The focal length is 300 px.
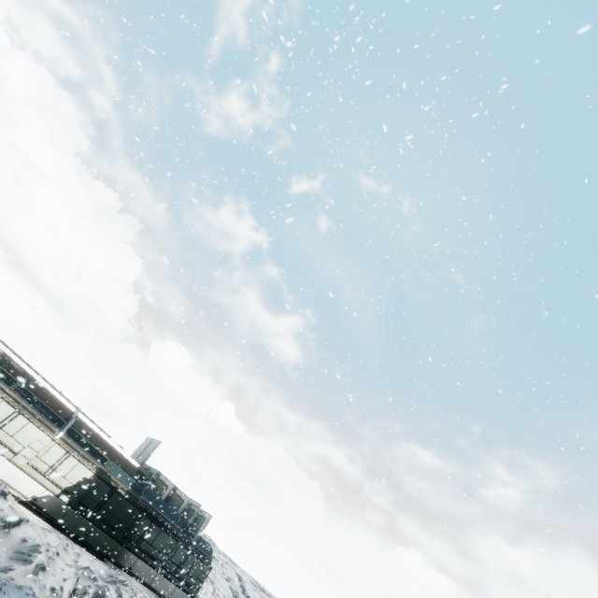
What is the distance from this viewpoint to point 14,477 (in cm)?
1583

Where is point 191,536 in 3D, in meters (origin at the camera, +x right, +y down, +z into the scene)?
(-7.83, 17.25, 21.69)

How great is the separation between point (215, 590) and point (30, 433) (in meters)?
26.3

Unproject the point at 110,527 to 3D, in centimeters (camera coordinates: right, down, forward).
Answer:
(-1139, 1382, 1809)

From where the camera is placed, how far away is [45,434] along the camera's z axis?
55.7 ft

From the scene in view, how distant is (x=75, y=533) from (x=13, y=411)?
7.73m

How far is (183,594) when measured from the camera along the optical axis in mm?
19953

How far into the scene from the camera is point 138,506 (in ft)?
63.8

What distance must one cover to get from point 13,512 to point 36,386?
7.57 meters

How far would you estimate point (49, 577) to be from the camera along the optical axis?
1220 cm

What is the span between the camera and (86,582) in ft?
46.0

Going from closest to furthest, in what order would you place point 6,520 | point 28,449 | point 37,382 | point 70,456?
point 6,520
point 28,449
point 70,456
point 37,382

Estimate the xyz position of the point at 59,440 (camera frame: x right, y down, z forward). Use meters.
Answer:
(-14.08, 8.31, 17.56)

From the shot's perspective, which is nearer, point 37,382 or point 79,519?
point 79,519

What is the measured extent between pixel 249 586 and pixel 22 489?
43310 millimetres

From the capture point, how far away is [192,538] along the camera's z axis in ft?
71.2

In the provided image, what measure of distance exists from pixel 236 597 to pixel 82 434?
29.7 m

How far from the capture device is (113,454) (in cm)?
2094

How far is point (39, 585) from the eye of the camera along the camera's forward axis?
11.6 m

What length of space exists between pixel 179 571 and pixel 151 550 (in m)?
2.68

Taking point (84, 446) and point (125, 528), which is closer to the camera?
point (125, 528)

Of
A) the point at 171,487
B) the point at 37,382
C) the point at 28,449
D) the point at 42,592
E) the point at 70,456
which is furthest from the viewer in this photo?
the point at 171,487

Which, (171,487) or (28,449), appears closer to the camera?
(28,449)
